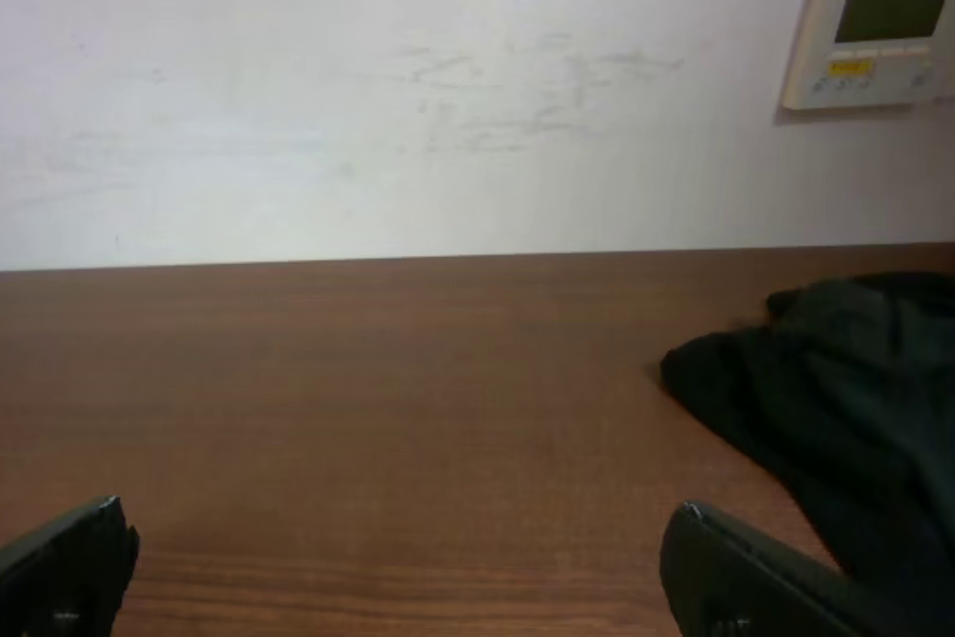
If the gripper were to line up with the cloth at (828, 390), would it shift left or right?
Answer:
Right.
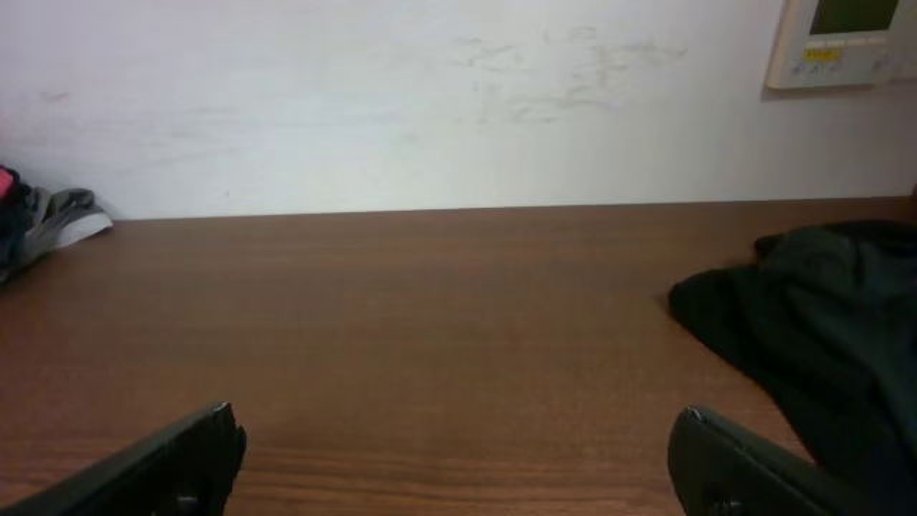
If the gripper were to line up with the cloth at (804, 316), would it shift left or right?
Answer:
Right.
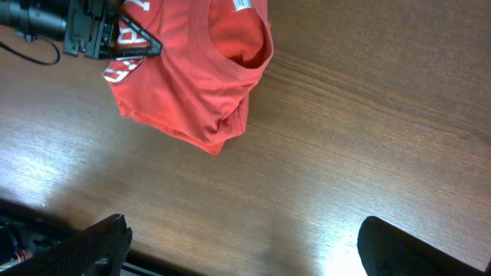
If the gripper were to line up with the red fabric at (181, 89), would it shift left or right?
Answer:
Left.
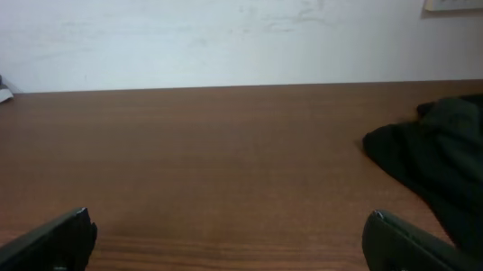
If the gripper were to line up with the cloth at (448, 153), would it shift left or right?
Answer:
Right.
